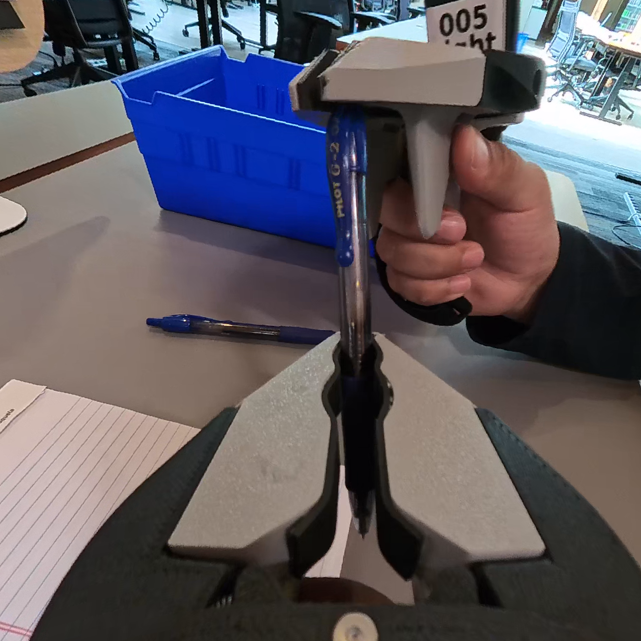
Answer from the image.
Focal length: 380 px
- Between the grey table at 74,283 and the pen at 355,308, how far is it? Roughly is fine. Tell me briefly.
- Around 272 millimeters.
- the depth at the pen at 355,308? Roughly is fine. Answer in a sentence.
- I'd estimate 116 millimeters.
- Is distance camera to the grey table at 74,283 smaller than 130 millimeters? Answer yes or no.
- No
